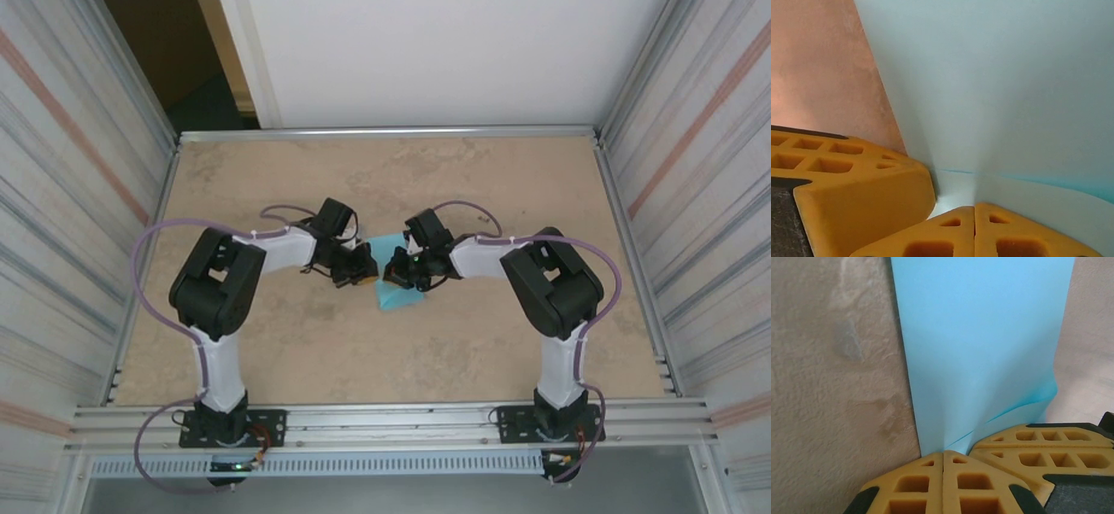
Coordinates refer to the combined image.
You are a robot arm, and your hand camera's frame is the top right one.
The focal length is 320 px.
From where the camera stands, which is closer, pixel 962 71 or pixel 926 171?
pixel 962 71

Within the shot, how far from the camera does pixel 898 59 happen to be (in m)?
0.098

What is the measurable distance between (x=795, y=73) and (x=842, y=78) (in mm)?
49

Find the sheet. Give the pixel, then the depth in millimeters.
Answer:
(1042, 33), 60 millimeters

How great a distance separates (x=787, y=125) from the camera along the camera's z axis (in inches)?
8.06

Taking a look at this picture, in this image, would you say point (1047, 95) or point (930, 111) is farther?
point (930, 111)

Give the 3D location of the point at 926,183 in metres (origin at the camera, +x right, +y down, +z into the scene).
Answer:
(-0.005, 0.017, 0.102)

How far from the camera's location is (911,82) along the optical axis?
97mm

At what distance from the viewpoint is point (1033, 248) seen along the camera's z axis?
0.072 metres

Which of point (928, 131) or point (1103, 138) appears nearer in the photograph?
point (1103, 138)

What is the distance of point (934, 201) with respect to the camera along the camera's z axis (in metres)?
0.105

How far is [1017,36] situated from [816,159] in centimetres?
6.6

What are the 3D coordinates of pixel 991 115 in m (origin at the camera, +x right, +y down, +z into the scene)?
(0.012, -0.003, 0.077)

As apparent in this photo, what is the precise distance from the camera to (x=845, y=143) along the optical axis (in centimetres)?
11.5

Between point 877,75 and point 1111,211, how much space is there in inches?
3.19

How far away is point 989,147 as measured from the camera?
0.268 feet

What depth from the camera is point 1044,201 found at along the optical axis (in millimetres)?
74
